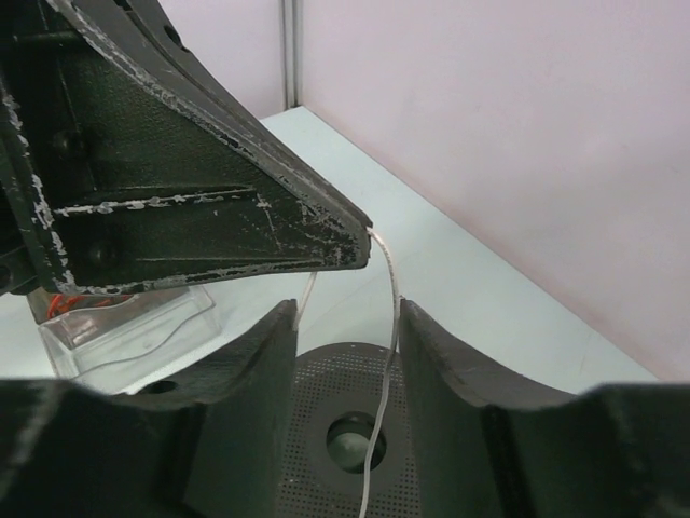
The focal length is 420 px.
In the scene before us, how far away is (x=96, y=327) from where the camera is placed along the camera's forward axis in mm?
478

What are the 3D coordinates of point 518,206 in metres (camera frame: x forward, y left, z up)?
(0.577, -0.231, 0.076)

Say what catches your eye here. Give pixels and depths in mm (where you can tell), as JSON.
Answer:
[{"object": "black round spool", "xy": [319, 481], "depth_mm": 351}, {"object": "thin white thread-like cable", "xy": [395, 285]}, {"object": "clear plastic box", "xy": [141, 324]}]

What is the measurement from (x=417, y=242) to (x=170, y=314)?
14.03 inches

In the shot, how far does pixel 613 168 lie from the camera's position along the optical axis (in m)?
0.46

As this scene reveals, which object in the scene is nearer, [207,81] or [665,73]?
[207,81]

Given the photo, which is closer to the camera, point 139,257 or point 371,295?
point 139,257

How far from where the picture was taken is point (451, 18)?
0.53 metres

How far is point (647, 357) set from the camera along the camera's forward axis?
524 millimetres

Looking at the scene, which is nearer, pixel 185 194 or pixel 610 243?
pixel 185 194

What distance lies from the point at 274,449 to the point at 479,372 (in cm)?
5.2

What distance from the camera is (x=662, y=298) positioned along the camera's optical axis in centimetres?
47.9

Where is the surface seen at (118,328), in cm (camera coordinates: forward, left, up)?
(49.7, 27.5, -7.9)

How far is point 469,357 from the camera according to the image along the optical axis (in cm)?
9.3

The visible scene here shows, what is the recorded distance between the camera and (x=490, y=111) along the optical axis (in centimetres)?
54.6

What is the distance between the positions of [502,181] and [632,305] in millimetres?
223

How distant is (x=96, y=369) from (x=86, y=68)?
17.98 inches

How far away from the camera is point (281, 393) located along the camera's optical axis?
112 mm
